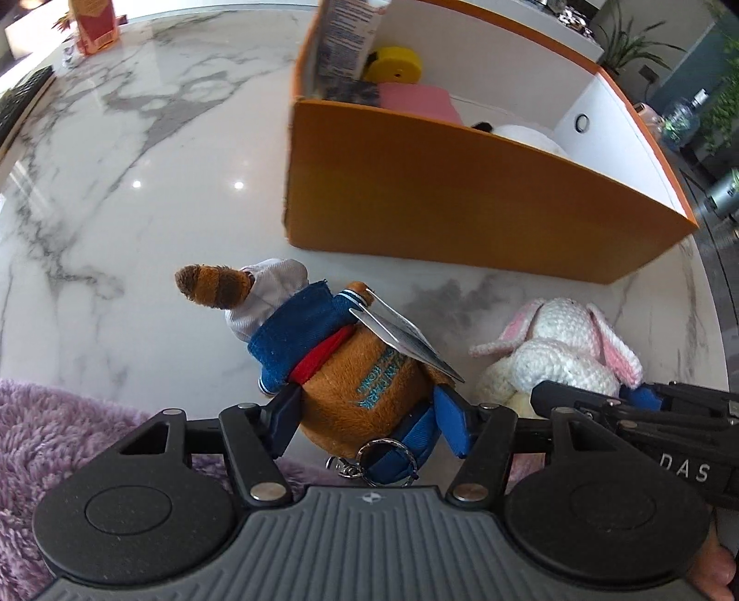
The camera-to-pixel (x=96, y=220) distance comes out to 0.170 m.
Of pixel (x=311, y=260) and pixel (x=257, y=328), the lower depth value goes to pixel (x=257, y=328).
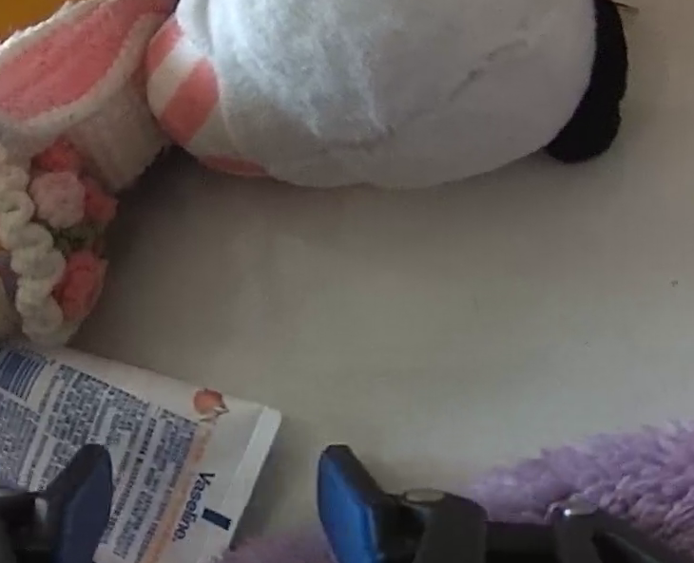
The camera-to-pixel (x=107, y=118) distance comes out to 0.172 m.
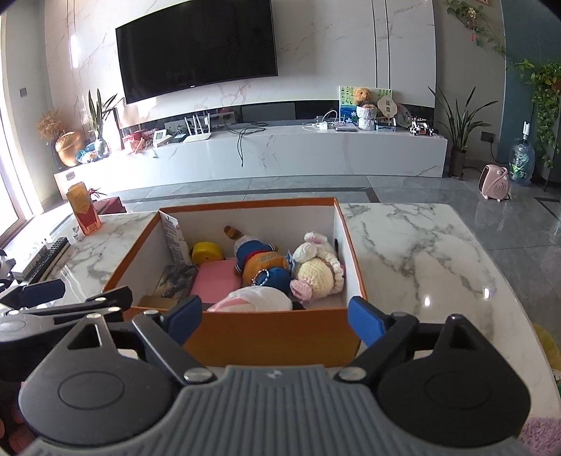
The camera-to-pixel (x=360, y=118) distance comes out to 2.312 m.
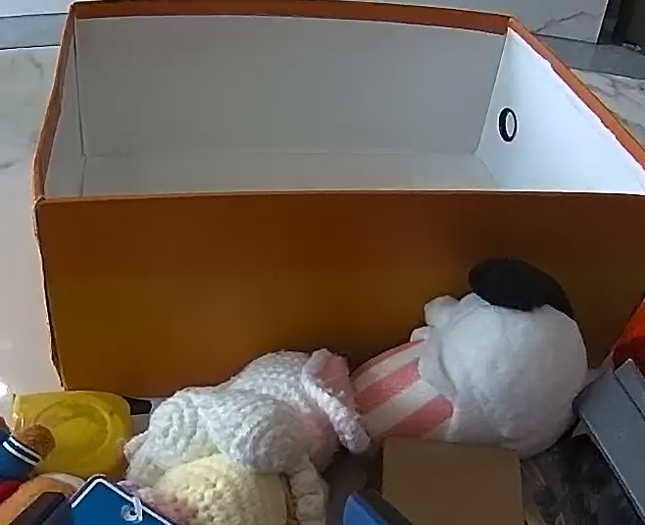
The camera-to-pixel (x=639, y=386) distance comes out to 0.264 m.
